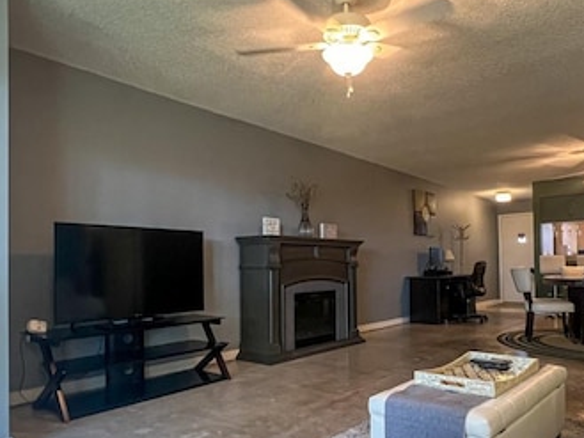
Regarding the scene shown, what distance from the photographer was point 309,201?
5836mm

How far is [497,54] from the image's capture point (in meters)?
3.39

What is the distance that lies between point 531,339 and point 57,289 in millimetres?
4764

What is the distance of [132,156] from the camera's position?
13.9 ft

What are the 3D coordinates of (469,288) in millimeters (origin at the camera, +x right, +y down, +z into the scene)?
(3038, 1196, 7559)

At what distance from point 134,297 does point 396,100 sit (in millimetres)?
2849

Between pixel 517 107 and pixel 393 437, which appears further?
pixel 517 107

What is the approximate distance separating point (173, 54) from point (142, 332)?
2.06 m

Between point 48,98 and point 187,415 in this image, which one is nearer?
point 187,415

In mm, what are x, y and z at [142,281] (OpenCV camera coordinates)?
(-1129, 506, 3747)

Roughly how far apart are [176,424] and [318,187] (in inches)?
147

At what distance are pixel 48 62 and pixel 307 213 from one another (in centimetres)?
294

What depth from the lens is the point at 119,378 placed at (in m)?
3.87

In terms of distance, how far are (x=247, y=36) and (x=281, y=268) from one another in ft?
7.45

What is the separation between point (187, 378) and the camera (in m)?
3.96

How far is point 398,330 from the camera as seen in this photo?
6.55m

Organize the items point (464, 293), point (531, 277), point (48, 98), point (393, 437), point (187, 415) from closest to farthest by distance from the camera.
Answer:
point (393, 437) → point (187, 415) → point (48, 98) → point (531, 277) → point (464, 293)

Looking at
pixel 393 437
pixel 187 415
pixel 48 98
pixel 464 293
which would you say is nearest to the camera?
pixel 393 437

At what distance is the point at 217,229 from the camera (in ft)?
15.9

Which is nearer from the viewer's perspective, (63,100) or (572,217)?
(63,100)

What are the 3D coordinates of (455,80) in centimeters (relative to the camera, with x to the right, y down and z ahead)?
(138, -113, 388)

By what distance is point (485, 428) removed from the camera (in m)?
1.57

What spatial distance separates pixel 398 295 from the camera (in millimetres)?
7233
